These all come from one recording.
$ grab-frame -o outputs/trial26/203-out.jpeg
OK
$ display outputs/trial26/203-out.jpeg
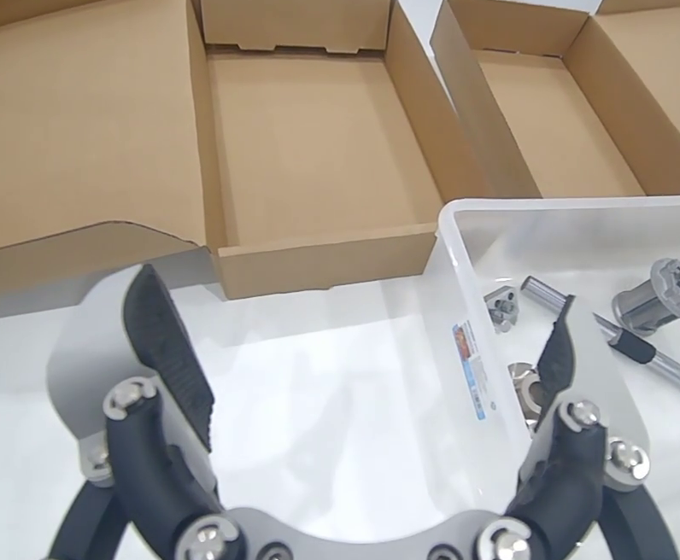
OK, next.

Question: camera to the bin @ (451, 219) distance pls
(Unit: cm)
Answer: 26.2

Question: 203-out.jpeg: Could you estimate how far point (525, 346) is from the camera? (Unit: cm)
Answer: 33.5

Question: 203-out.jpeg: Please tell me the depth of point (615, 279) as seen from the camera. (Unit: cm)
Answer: 38.4

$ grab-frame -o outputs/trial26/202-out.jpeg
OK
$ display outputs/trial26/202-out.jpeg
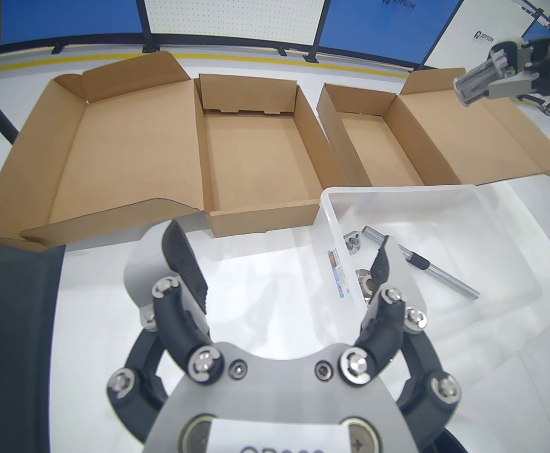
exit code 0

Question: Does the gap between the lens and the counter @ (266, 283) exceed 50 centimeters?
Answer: no

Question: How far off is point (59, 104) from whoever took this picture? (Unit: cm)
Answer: 31.6

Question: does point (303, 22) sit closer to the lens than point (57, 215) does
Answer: no

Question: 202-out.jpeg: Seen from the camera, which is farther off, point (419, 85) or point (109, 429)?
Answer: point (419, 85)

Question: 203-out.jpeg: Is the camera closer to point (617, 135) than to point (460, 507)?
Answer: no

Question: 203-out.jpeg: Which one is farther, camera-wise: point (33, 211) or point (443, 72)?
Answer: point (443, 72)

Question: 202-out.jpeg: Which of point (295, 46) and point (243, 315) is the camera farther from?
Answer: point (295, 46)

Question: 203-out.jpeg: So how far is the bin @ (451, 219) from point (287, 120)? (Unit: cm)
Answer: 22.2

